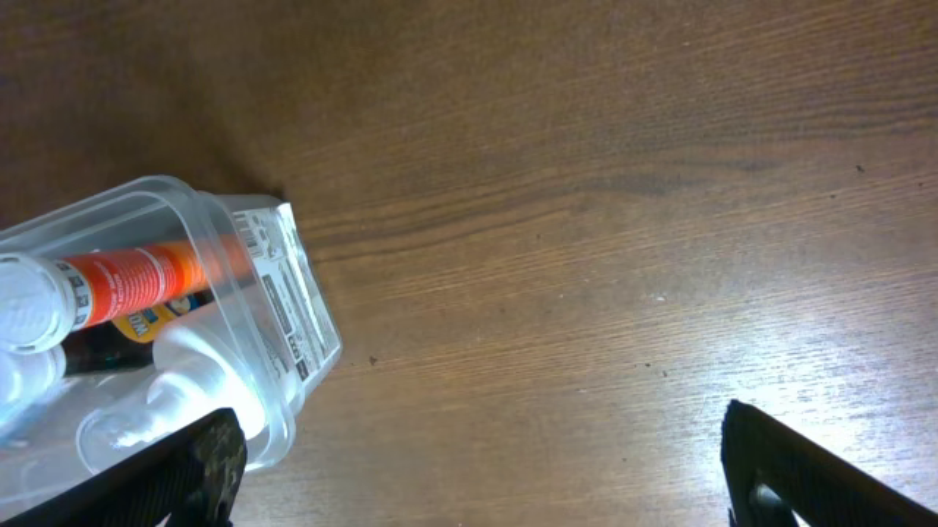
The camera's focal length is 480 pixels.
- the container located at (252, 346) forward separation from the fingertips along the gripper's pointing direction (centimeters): 10.2
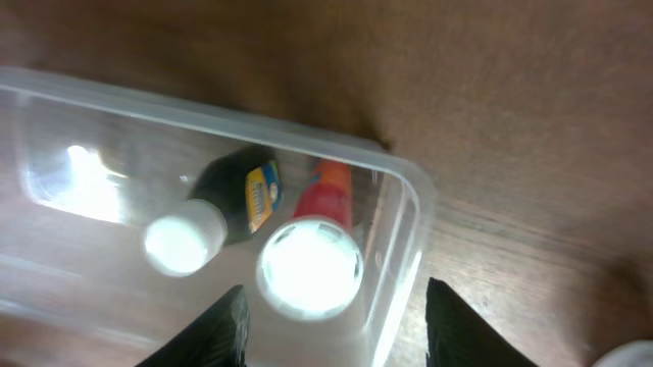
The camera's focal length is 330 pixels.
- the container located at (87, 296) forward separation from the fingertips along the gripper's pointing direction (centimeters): 16.6
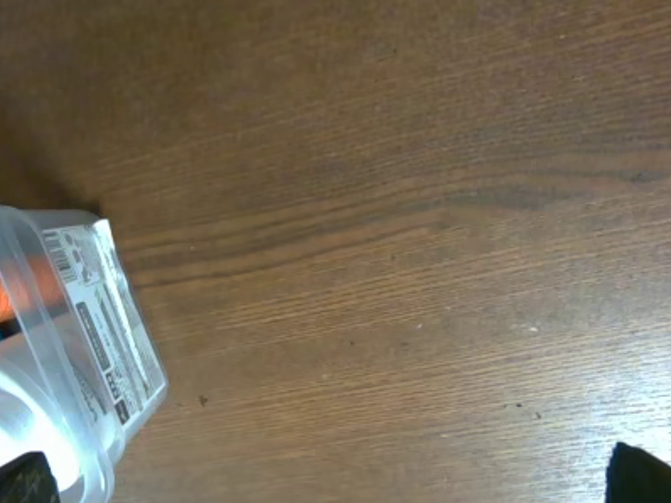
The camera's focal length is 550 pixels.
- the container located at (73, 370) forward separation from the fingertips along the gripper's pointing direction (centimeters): 10.9
